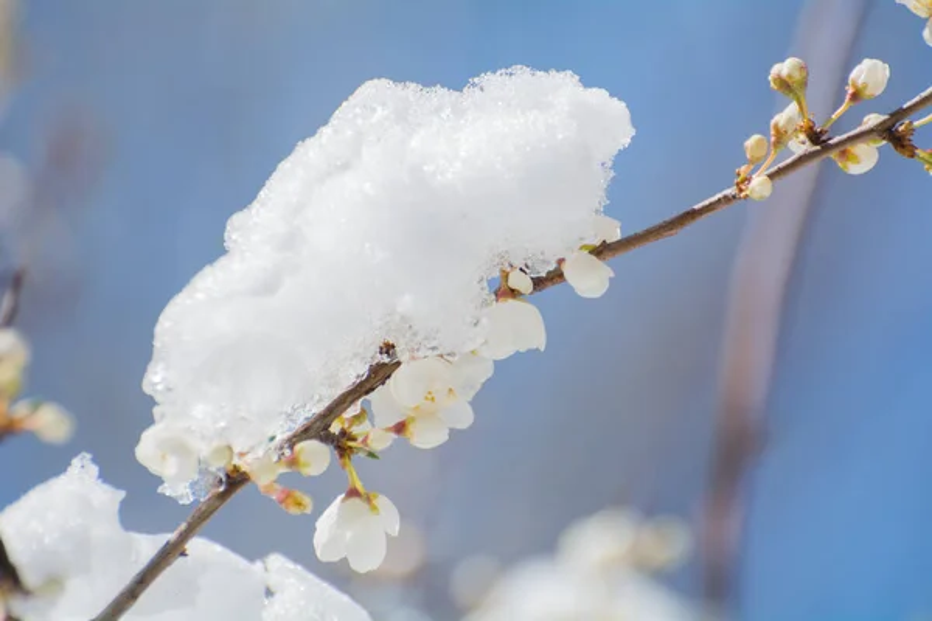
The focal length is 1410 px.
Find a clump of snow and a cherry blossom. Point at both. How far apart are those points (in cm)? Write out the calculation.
Clump of snow: pixel (381, 244), depth ~ 21.9 cm
Cherry blossom: pixel (356, 531), depth ~ 23.5 cm
Difference in the image plane ~ 4.8 cm
Depth difference = 23.5 - 21.9 = 1.6 cm
Total distance = sqrt(difference in the image plane**2 + depth difference**2) = sqrt(4.8**2 + 1.6**2) = 5.1 cm
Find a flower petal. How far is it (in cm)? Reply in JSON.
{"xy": [330, 534], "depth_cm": 23.6}
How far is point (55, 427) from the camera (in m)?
0.257
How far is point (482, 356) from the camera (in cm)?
22.3
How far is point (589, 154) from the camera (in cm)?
22.7
